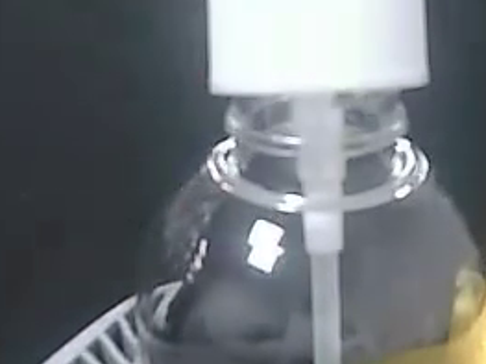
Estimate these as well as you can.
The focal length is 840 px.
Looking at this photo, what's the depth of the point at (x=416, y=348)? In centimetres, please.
Looks like 9.0 centimetres.
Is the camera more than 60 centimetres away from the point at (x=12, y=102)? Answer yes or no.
no
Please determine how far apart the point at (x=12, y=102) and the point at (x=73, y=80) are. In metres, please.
Straight line: 0.027 metres.
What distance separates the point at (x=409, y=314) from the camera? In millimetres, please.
I'd say 89 millimetres.
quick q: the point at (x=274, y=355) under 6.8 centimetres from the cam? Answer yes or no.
no
